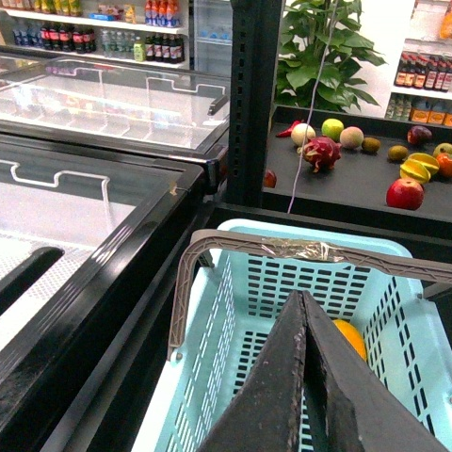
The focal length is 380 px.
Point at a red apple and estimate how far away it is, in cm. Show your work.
Position in the image: (405, 193)
Edges: (386, 193), (423, 193)
Apparent size = 423 - 386 = 37 px
True size ~ 9.6 cm
Depth = focal length * true size / apparent size = 380 * 9.6 / 37 = 98.6 cm
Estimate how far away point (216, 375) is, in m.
0.520
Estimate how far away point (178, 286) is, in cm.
35.7
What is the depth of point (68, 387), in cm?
43.0
